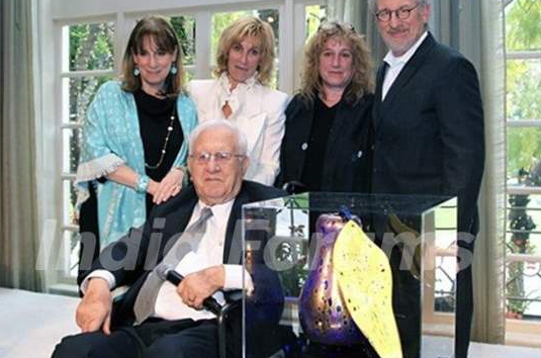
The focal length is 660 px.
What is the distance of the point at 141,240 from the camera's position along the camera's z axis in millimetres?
2046

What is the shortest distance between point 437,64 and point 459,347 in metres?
0.86

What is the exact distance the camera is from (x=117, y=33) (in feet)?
13.2

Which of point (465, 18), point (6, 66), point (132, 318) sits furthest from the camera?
point (6, 66)

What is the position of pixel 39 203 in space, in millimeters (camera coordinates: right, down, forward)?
(-1450, 156, 4129)

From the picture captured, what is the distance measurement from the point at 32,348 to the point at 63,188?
1448 millimetres

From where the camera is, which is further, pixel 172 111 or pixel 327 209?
pixel 172 111

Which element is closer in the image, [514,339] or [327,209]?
[327,209]

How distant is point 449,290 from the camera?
152 cm

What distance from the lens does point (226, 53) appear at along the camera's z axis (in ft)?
8.18

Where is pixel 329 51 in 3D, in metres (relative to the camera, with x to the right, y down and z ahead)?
(0.21, -0.46, 2.39)

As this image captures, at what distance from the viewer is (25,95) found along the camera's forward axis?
13.3 feet

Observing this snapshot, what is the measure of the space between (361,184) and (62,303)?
2303mm

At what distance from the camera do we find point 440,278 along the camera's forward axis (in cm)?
144

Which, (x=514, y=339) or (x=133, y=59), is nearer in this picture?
(x=133, y=59)

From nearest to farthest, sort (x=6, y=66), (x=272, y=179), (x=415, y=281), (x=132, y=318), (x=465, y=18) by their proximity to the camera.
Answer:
(x=415, y=281), (x=132, y=318), (x=272, y=179), (x=465, y=18), (x=6, y=66)

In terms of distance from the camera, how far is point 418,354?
138 cm

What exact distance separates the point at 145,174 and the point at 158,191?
242 millimetres

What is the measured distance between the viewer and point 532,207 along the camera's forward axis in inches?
129

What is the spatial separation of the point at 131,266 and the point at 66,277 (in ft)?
8.42

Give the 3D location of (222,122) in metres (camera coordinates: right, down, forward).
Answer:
(-0.15, -0.17, 2.04)

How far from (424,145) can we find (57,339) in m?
2.12

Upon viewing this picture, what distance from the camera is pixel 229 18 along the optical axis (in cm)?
384
